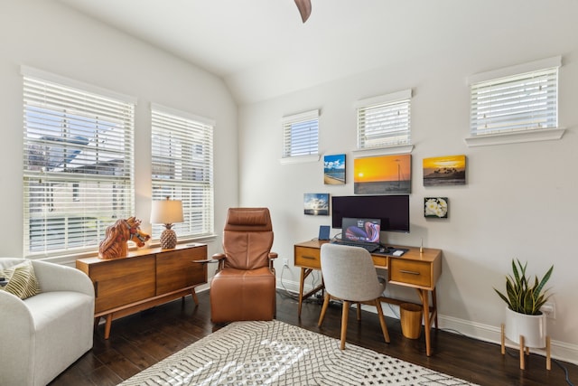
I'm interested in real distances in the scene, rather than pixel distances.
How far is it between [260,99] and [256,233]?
2076 millimetres

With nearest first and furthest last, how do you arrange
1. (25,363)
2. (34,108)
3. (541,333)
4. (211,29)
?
(25,363) < (541,333) < (34,108) < (211,29)

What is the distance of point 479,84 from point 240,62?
110 inches

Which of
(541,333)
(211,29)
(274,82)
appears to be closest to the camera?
(541,333)

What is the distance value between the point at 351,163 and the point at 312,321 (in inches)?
72.5

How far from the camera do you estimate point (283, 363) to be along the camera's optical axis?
82.1 inches

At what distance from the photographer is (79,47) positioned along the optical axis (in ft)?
8.85

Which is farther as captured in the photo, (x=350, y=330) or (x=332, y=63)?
(x=332, y=63)

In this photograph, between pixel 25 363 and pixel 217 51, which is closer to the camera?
pixel 25 363

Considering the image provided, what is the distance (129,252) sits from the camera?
2.88m

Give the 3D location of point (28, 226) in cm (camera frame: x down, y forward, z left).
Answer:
(29, 239, 230)

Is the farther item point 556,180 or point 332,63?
point 332,63

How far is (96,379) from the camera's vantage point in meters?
1.94

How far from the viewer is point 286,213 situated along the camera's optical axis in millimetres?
3834

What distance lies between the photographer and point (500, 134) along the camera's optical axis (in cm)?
241

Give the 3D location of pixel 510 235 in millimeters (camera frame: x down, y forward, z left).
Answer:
(377, 2406, -1971)

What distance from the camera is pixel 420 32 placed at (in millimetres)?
2666

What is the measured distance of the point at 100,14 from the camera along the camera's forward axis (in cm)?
274

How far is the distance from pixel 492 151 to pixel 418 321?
66.7 inches

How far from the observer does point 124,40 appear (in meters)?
3.03

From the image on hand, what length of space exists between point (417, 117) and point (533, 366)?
2.33 m

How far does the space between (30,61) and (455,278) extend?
4.41 m

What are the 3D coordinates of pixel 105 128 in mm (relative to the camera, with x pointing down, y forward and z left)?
(-687, 2900, 1969)
